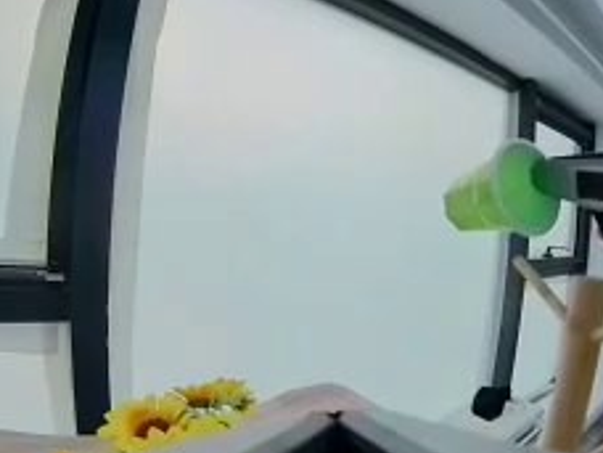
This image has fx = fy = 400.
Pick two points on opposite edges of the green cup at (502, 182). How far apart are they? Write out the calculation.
True size ~ 6.5 cm
Opposite edges: (502, 144), (502, 231)
Size in pixels = 231 - 144 = 87 px
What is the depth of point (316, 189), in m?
1.13
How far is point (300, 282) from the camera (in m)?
1.11
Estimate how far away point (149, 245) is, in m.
0.88
